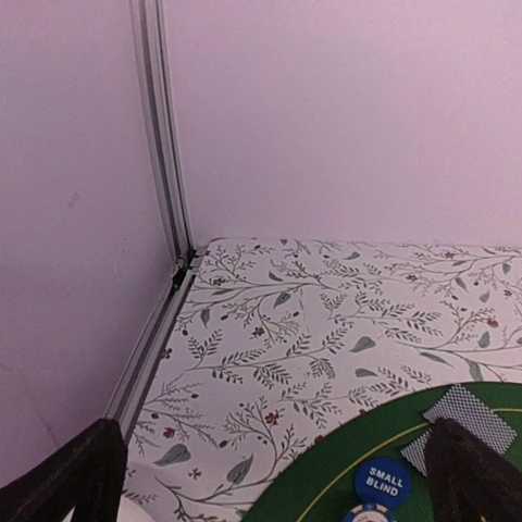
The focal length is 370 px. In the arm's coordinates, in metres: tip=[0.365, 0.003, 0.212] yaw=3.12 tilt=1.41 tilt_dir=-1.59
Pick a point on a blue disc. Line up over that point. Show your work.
Blue disc: pixel (382, 479)
Where the gripper would land: below the image
Offset right in the image ≈ 0.085 m
Offset up in the image ≈ 0.061 m
Image right, in the arm's axes = (cos(yaw), sin(yaw)) = (cos(3.12), sin(3.12)) = (-1.000, 0.022)
Image up, in the arm's axes = (-sin(yaw), cos(yaw)) = (-0.022, -1.000)
Move = offset right × image right + offset up × image up = 0.085 × (-1.000, 0.022) + 0.061 × (-0.022, -1.000) = (-0.086, -0.059) m
New position = tip + move = (0.365, 0.003) + (-0.086, -0.059) = (0.279, -0.056) m
Distance to move = √((-0.086)² + (-0.059)²) = 0.104 m
Already lined up (within 0.02 m)? 0.104 ≥ 0.02, so no
